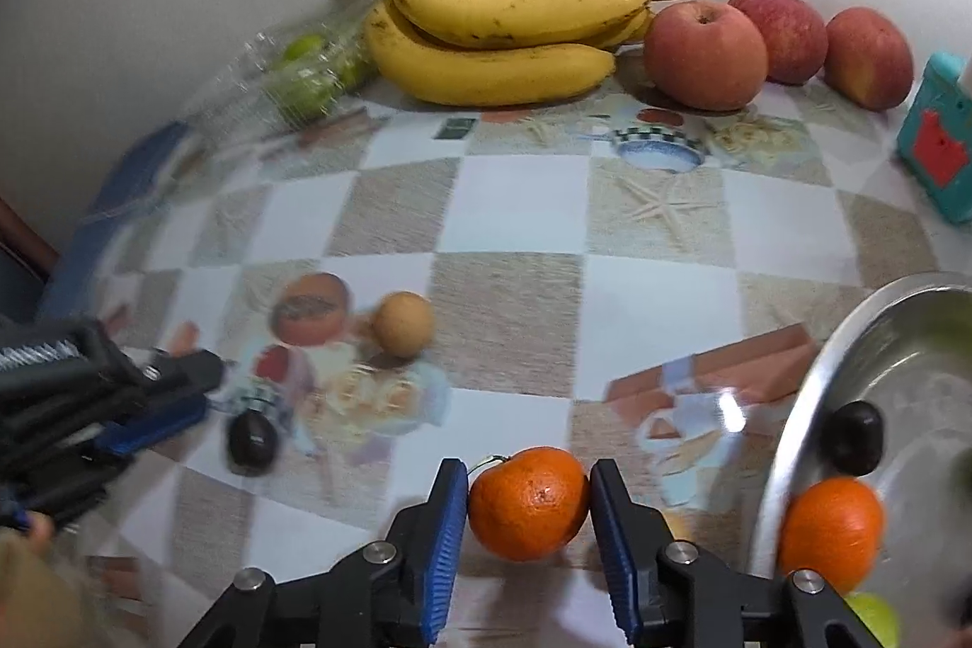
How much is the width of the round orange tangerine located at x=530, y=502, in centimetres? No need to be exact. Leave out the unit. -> 4
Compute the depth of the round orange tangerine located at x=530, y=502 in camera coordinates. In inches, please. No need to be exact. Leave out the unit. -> 4
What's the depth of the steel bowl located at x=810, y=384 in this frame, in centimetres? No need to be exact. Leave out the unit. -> 11
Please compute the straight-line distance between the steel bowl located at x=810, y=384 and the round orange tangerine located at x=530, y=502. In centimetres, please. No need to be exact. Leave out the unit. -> 9
